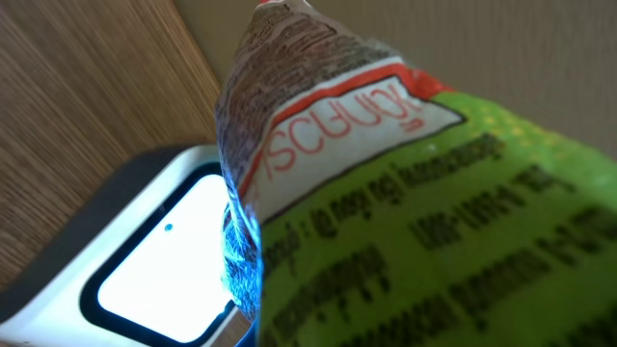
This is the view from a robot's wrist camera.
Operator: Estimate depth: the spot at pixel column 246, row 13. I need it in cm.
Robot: It's 21.3 centimetres away.
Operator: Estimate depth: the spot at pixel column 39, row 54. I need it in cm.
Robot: It's 16.4 centimetres away.
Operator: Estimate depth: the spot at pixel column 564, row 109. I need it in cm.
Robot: It's 15.9 centimetres away.
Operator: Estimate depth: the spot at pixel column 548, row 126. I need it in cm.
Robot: It's 16.8 centimetres away.
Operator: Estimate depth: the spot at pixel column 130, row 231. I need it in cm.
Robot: It's 12.8 centimetres away.
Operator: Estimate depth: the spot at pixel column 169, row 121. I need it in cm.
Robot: It's 22.4 centimetres away.
